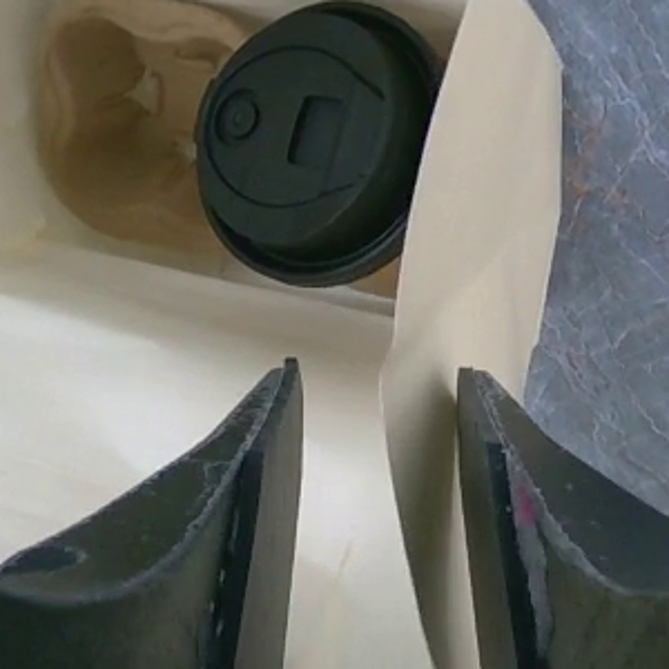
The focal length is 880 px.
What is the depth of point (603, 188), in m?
0.374
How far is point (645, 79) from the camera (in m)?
0.369
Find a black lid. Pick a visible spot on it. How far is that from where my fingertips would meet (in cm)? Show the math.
Where the fingertips would meet: pixel (379, 389), depth ≈ 14.9 cm
Black lid: pixel (313, 119), depth ≈ 25.7 cm
Forward = object depth - fingertip depth = 25.7 - 14.9 = 10.8 cm
Right of the fingertips ≈ -2.1 cm
Down from the fingertips ≈ -6.4 cm
Straight-line distance = √(forward² + right² + down²) = √(10.8² + (-2.1)² + (-6.4)²) = 12.7 cm
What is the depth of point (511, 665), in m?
0.088
